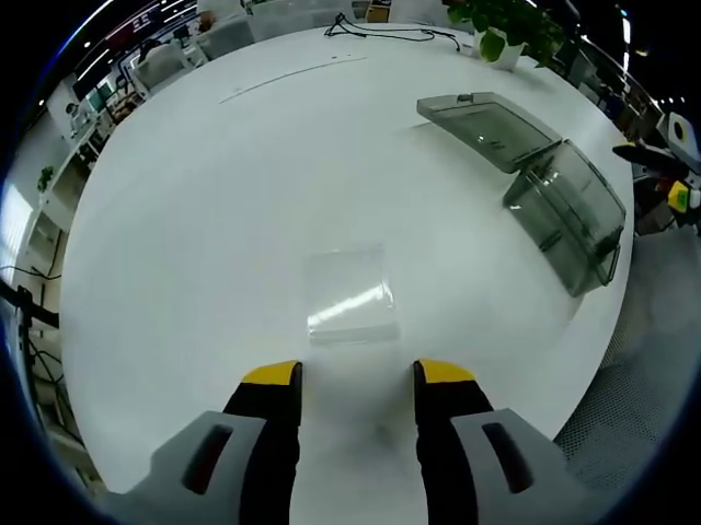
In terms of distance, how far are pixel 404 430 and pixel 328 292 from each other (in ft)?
0.317

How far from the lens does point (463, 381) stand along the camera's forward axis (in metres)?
0.076

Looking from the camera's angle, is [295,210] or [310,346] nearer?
[310,346]

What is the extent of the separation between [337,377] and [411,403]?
1.77 inches

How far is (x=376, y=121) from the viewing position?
0.211m

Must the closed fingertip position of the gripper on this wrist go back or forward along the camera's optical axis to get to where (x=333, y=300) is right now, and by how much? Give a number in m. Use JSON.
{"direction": "forward", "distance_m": 0.022}

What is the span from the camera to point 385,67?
0.967 ft

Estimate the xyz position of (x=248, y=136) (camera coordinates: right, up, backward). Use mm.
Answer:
(-120, 139, -210)

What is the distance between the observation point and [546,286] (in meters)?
0.137

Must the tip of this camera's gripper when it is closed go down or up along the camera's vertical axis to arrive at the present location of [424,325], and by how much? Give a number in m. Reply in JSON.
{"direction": "up", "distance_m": 0.020}

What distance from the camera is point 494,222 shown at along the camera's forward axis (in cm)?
15.9

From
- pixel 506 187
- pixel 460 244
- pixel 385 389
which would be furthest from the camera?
pixel 506 187

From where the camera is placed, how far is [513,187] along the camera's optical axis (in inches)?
5.78

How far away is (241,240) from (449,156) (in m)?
0.194

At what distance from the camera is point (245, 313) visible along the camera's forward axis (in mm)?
133

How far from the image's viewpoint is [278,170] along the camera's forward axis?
7.21 inches

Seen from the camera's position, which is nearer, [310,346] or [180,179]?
[310,346]

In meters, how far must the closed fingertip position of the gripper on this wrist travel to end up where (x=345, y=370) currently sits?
0.011

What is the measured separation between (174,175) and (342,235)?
0.222m

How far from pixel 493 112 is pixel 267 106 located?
0.941 feet

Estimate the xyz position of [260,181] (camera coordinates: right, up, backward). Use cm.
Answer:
(-8.3, 6.9, -17.9)

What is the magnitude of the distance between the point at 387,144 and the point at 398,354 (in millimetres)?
177

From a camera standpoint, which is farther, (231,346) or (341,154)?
(341,154)

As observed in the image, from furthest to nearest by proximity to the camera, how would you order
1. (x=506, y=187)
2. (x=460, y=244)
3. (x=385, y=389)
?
1. (x=506, y=187)
2. (x=460, y=244)
3. (x=385, y=389)

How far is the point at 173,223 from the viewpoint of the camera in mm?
165

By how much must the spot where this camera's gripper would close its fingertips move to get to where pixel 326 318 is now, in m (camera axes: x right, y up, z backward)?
(-0.021, 0.024, -0.017)

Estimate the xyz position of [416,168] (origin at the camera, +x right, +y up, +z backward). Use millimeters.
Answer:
(52, 78, -181)
